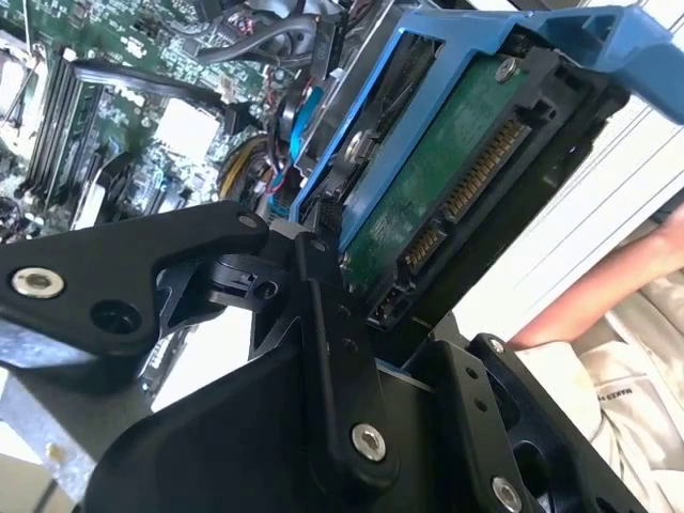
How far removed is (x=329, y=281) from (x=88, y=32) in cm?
35.8

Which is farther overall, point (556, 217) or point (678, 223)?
point (678, 223)

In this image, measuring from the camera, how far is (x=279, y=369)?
78mm

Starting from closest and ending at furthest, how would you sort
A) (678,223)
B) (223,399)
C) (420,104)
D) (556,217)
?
(223,399)
(420,104)
(556,217)
(678,223)

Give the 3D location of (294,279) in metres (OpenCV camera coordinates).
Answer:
(-0.011, 0.006, 0.102)

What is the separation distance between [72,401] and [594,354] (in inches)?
27.91

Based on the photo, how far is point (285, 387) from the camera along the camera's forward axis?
75mm

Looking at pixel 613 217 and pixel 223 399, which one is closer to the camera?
pixel 223 399

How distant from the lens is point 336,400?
0.221 feet

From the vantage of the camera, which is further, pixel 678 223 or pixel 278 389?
pixel 678 223

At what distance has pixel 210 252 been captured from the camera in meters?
0.093

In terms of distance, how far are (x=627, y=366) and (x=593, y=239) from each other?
0.816ft

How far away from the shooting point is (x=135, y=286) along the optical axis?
7.1 cm

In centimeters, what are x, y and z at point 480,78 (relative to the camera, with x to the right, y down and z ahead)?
(3.4, -4.2, 10.1)

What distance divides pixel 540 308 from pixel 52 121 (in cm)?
55.2

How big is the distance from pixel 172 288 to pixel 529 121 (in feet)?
0.272

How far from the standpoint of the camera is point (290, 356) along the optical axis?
0.082 m

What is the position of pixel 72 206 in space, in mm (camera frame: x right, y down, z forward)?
(-256, -46, 400)

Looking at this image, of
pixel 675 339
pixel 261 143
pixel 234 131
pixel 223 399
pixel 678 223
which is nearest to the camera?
pixel 223 399

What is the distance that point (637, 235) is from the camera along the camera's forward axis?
59.5 centimetres

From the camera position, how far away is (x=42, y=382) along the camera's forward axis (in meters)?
0.061

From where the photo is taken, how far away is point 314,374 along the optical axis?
0.074 m

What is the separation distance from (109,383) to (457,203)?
3.02 inches
